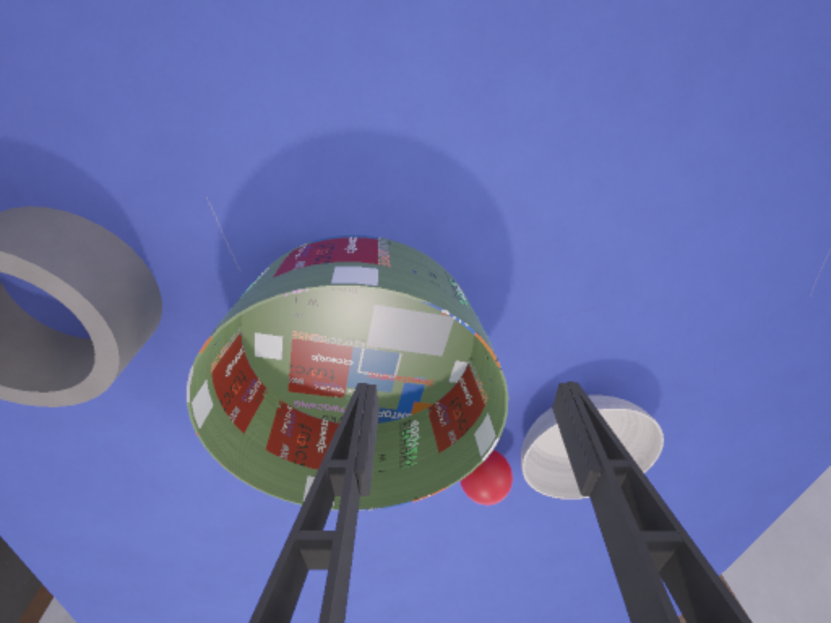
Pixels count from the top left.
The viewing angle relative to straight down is 33°.
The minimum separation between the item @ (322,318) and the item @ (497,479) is 5.3 centimetres.
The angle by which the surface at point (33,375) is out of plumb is 0°.
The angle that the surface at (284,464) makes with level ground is 86°.
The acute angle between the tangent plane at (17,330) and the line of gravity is 0°.
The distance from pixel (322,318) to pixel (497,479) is 18.0 centimetres.
